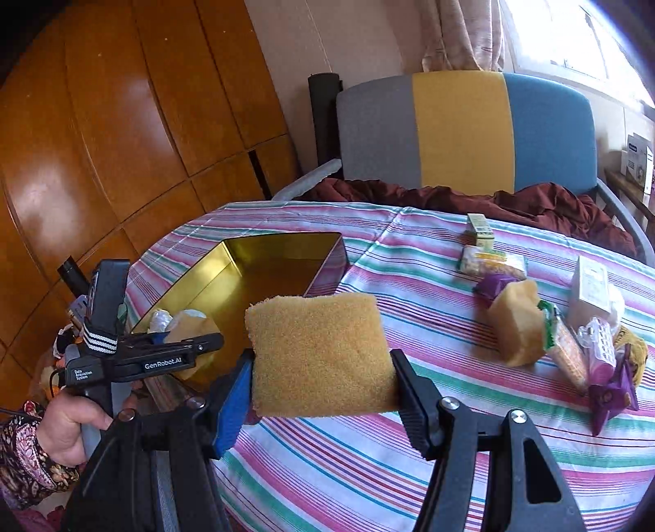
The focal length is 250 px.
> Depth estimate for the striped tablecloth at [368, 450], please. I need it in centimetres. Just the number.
17.4
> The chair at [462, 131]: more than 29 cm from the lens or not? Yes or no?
yes
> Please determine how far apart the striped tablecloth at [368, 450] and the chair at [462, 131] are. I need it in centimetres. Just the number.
97.5
